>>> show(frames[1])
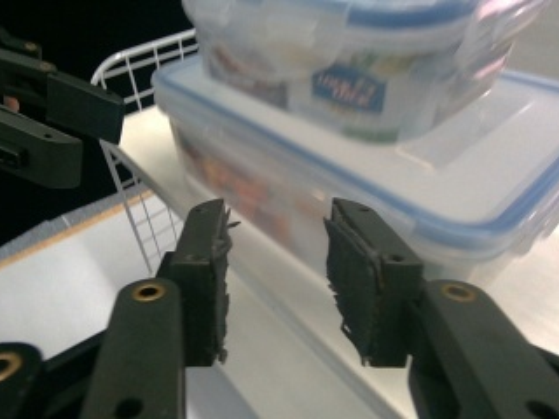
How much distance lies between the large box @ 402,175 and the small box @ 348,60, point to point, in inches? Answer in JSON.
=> {"value_in": 1.7}
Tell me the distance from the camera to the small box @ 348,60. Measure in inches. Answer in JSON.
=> {"value_in": 4.6}
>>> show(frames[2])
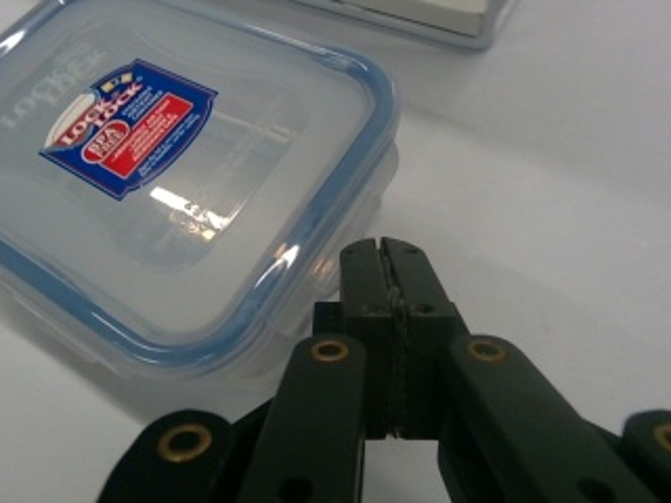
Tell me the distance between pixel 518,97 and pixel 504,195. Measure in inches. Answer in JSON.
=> {"value_in": 1.8}
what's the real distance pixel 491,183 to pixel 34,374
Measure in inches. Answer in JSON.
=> {"value_in": 6.4}
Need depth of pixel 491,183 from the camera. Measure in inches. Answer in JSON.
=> {"value_in": 6.1}
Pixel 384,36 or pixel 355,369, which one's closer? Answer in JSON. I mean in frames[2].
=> {"value": "pixel 355,369"}
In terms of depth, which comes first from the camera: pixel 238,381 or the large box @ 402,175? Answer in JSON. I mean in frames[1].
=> {"value": "large box @ 402,175"}
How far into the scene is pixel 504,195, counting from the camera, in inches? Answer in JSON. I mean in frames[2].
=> {"value_in": 6.0}
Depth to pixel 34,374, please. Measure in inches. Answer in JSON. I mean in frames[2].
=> {"value_in": 5.7}
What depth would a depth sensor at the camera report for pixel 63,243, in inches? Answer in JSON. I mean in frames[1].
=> {"value_in": 19.0}
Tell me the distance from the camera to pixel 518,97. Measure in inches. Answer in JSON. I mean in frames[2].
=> {"value_in": 6.7}
